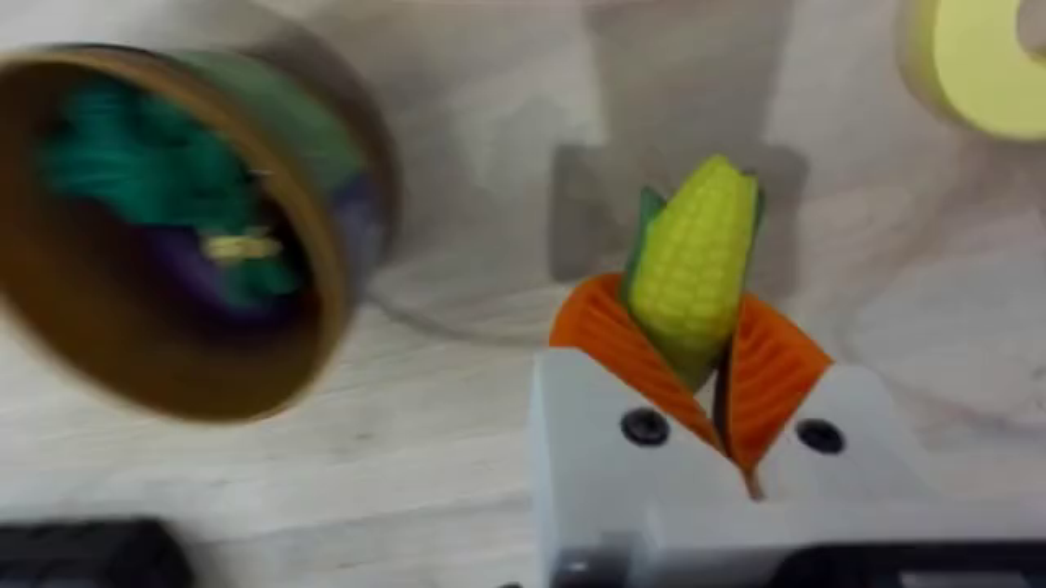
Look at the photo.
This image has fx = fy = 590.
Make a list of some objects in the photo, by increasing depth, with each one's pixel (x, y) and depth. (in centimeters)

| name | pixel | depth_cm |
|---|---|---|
| yellow tape roll | [966, 59] | 22.1 |
| brown cardboard container | [75, 280] | 25.0 |

